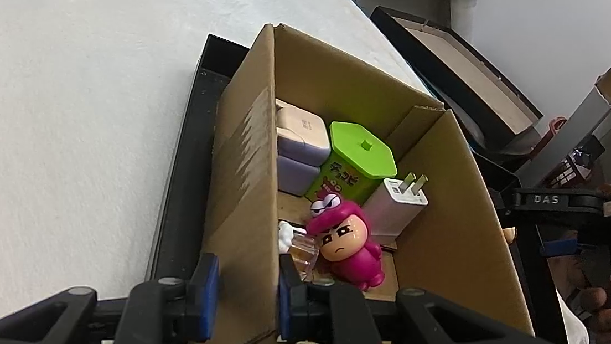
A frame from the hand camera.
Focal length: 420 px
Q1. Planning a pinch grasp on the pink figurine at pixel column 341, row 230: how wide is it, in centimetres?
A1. about 3.2 centimetres

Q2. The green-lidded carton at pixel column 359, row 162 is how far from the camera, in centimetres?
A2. about 26.0 centimetres

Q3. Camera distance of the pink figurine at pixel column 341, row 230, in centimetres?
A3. about 24.1 centimetres

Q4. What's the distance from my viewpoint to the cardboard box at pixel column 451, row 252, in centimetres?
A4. about 23.9 centimetres

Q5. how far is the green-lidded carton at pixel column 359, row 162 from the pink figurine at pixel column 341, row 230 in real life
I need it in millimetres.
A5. about 47 millimetres

